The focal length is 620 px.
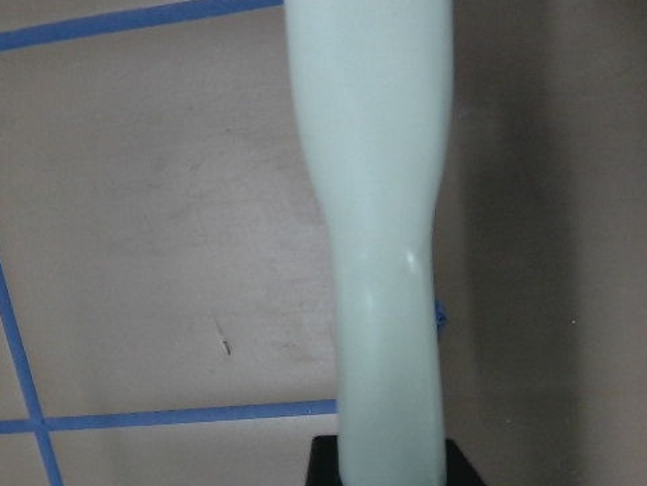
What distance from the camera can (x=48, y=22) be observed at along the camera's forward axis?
0.348 m

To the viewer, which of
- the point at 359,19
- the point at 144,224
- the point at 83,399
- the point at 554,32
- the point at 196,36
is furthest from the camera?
the point at 83,399

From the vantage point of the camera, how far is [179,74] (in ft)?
1.129

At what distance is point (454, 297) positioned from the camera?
352 mm

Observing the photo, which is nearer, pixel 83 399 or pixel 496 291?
pixel 496 291

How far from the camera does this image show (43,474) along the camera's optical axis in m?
0.428

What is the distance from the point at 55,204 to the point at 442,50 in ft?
0.994

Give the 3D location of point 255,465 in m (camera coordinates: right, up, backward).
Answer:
(-0.044, -0.144, -0.401)

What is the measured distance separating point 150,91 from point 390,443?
0.275m

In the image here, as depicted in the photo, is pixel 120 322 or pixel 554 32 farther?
pixel 120 322

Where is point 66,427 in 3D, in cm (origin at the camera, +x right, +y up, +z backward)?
(-17.0, -12.3, -41.5)

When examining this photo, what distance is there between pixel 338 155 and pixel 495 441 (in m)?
0.292

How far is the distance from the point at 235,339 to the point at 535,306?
179mm

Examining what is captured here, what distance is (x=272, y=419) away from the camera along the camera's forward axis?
39.1 cm

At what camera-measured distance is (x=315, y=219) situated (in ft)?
1.159

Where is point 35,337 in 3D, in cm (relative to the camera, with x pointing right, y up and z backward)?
(-18.4, -6.0, -40.1)

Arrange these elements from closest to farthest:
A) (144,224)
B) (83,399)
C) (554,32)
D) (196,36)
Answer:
(554,32) < (196,36) < (144,224) < (83,399)

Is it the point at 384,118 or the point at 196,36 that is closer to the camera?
the point at 384,118

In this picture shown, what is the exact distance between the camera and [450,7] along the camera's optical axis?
139mm

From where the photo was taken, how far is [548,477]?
37.2 centimetres

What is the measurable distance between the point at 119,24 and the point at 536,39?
22.1 centimetres

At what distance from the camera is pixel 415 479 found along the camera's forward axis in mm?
131

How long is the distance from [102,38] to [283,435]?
258 mm
